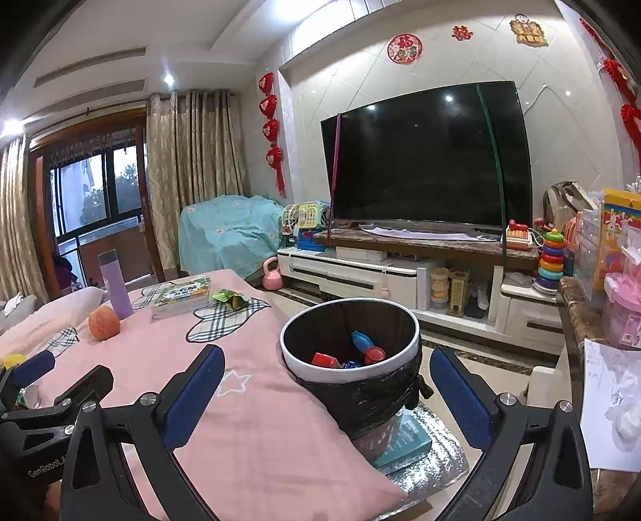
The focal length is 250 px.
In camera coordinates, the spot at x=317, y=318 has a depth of 43 cm.
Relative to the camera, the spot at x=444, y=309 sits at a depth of 109 cm.
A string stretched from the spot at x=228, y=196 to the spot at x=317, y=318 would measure 246 cm.
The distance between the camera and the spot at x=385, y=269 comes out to 122 cm.
